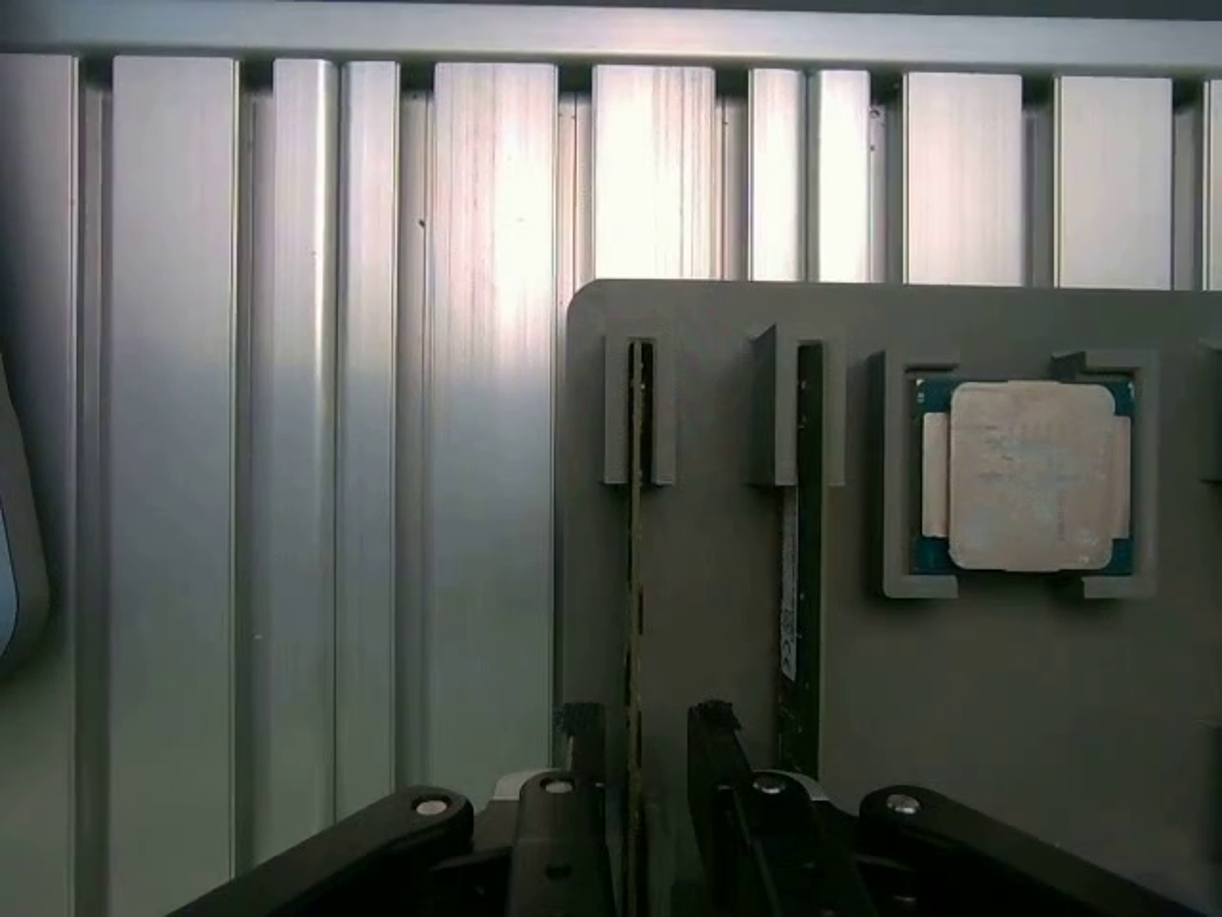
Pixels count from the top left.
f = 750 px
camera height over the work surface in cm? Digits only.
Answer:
18.9
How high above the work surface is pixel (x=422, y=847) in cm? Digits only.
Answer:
10.0
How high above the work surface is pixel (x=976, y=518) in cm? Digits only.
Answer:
2.1
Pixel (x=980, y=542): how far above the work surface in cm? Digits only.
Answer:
2.1
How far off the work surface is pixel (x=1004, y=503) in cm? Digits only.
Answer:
2.1
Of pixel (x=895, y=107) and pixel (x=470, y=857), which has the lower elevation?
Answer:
pixel (x=895, y=107)
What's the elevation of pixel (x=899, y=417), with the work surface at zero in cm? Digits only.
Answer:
1.9
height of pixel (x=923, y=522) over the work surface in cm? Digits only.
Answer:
1.9
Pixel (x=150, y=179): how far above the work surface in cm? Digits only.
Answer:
0.0
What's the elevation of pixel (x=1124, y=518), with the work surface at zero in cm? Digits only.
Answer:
1.9
